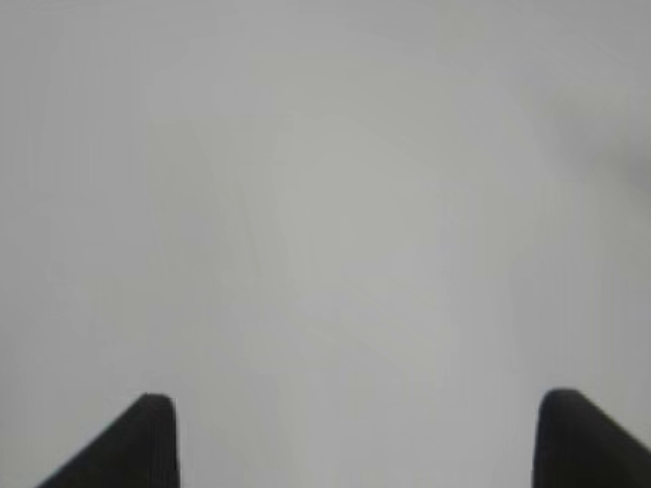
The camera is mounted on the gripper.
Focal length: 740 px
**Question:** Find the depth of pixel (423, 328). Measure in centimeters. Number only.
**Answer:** 42.1

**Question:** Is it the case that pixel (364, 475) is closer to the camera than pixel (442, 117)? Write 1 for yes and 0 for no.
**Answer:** 1

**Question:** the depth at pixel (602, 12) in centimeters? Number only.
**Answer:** 62.4

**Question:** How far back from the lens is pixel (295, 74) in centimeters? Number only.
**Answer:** 58.6

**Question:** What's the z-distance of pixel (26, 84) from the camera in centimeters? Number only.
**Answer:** 59.1

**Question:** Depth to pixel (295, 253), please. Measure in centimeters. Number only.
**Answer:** 46.3

